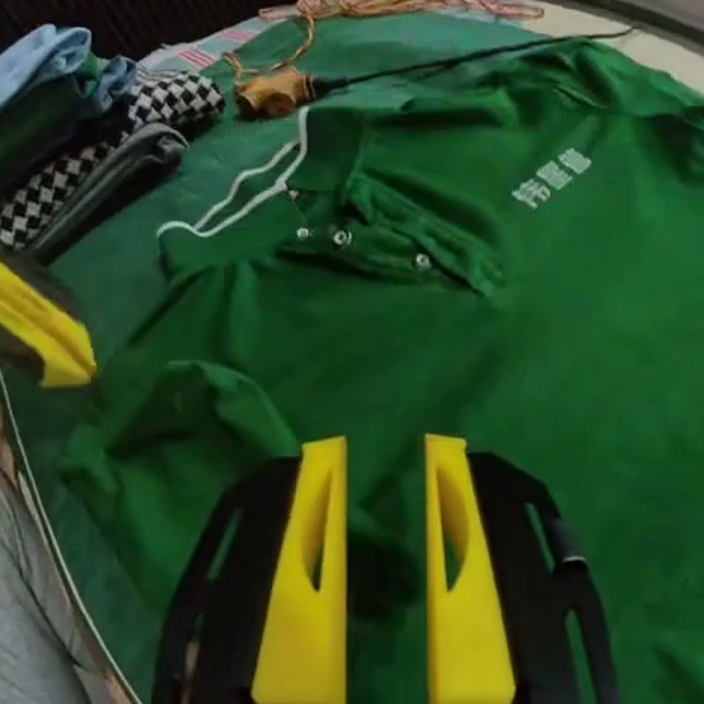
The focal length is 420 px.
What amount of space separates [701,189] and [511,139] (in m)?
0.182

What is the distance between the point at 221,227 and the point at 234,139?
0.638 ft

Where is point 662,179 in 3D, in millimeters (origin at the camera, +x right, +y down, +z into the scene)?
(267, -171, 308)

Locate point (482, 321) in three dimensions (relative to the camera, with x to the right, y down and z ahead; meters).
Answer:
(0.082, -0.022, 0.266)

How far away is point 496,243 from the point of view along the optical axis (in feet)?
0.962

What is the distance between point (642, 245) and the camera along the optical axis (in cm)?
27.6

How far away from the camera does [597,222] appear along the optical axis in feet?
0.965

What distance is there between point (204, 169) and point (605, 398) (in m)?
0.490

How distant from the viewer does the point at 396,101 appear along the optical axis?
474 millimetres

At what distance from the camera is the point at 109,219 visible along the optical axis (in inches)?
19.49

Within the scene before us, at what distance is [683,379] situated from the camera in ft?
0.720

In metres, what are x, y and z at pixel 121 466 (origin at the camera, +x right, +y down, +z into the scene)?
(-0.172, 0.076, 0.284)

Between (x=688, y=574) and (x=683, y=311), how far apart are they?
0.581ft

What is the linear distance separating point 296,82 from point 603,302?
1.556 feet

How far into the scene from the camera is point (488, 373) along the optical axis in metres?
0.249

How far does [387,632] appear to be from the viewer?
0.195 metres

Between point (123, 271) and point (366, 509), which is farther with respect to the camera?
point (123, 271)

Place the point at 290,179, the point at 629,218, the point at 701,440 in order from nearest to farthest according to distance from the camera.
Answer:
the point at 701,440
the point at 629,218
the point at 290,179

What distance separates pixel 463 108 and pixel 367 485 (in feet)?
1.221

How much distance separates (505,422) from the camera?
0.234 m

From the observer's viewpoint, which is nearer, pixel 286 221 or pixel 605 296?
pixel 605 296

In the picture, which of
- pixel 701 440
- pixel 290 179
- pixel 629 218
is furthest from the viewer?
pixel 290 179

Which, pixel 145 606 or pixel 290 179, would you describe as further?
pixel 290 179
